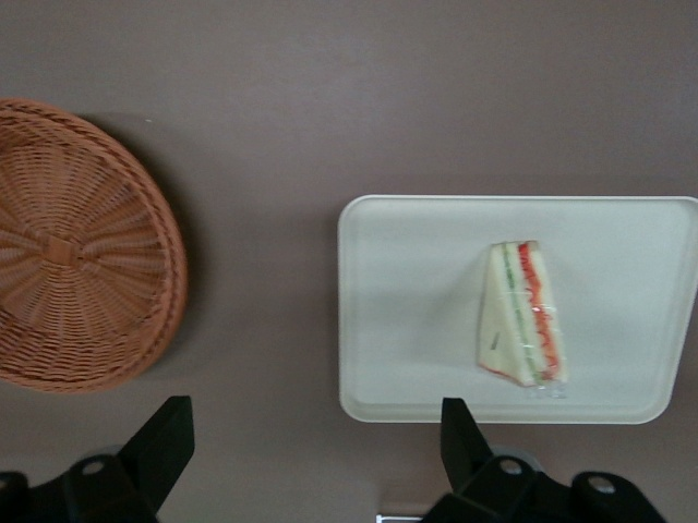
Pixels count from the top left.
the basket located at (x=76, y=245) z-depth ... 44.3 centimeters
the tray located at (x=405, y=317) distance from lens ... 46.8 centimeters
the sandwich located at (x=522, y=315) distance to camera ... 39.1 centimeters
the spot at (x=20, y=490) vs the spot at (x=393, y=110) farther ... the spot at (x=393, y=110)
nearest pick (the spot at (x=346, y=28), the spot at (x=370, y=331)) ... the spot at (x=346, y=28)
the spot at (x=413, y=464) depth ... 52.4 centimeters
